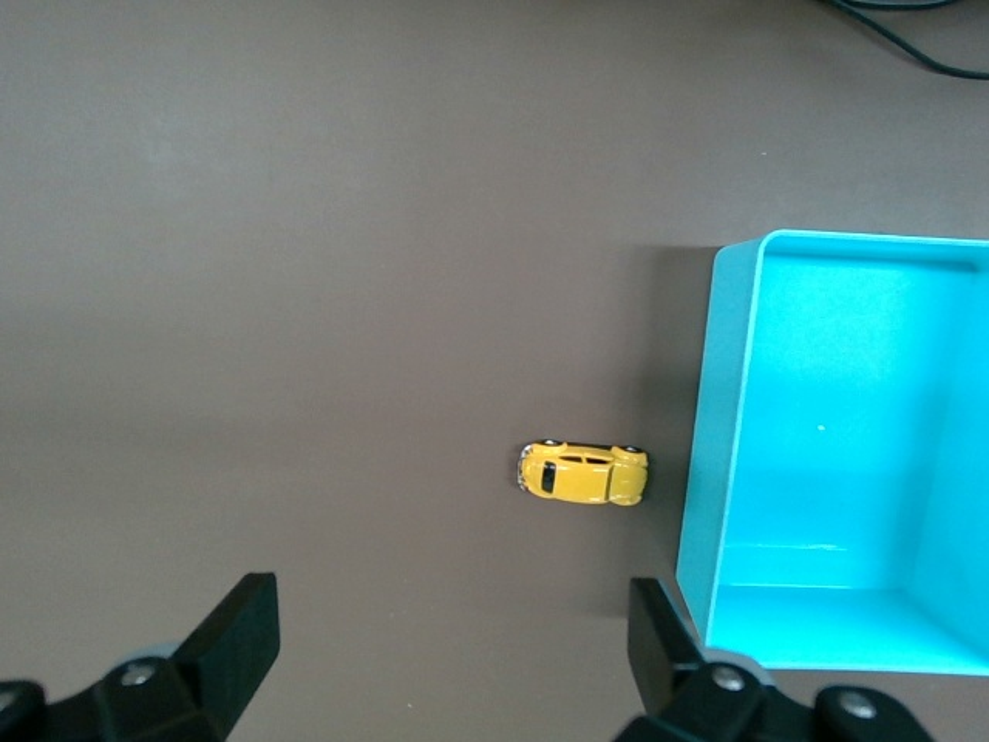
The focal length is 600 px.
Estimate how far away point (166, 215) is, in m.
0.466
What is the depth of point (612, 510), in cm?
52.5
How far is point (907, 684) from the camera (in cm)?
56.6
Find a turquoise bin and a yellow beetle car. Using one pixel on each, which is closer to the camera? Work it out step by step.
Turquoise bin: at (836, 540), depth: about 53.4 cm
Yellow beetle car: at (575, 472), depth: about 48.0 cm
Comparison: 48.0 < 53.4
Closer to the camera: yellow beetle car
